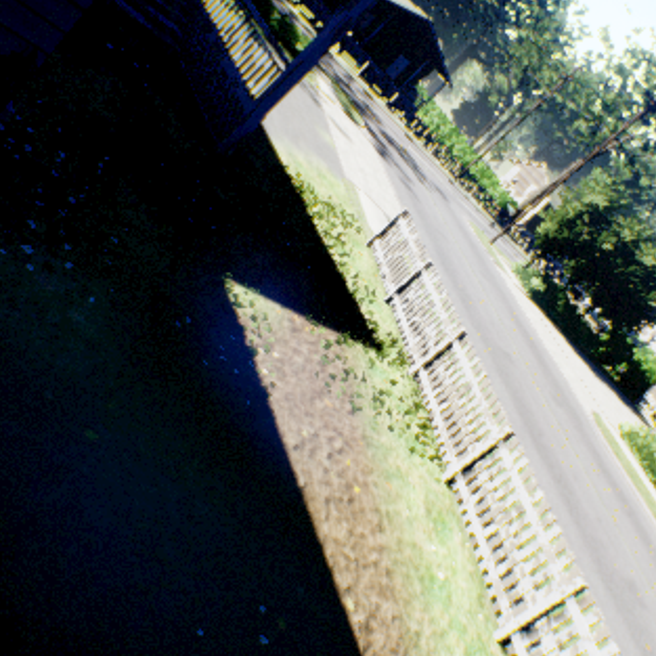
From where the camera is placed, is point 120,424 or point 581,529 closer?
point 120,424

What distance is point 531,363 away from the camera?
22.4 meters

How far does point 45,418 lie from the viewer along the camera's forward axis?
205 inches

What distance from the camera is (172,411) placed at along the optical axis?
632 cm

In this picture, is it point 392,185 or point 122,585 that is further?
point 392,185

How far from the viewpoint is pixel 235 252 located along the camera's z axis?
9.92 meters

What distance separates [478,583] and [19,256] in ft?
21.6

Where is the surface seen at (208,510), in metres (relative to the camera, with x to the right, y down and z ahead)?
(-0.98, 1.54, 5.85)

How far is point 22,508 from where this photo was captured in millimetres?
4577

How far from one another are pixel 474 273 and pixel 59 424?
74.7 ft

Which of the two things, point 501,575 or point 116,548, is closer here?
point 116,548

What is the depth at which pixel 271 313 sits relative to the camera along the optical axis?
9436mm

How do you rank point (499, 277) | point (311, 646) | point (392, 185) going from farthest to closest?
point (499, 277), point (392, 185), point (311, 646)

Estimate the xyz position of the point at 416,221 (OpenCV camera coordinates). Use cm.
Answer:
(325, -387, 2393)

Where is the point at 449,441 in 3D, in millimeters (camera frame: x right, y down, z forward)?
(1939, 1768, 10445)

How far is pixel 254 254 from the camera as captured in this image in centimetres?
1041

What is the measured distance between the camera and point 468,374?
35.9ft

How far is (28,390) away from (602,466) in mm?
18524

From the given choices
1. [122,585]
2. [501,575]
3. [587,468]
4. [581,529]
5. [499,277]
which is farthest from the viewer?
[499,277]

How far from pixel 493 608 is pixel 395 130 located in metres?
36.4

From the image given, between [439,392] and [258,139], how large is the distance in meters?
7.43

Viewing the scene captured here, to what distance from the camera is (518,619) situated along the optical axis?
7879mm

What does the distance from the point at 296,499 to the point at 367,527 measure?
112 centimetres
